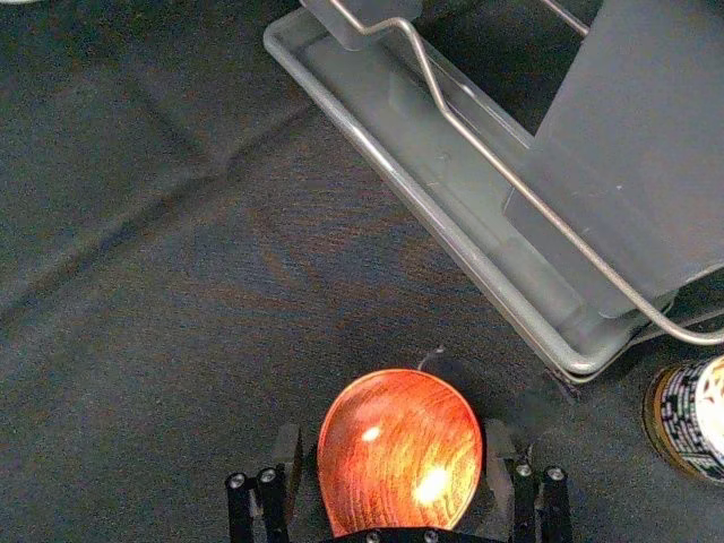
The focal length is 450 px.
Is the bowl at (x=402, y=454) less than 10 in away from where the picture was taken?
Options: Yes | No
Yes
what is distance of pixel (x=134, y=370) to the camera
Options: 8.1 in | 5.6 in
8.1 in
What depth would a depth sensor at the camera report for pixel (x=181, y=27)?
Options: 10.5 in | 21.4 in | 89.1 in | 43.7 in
10.5 in
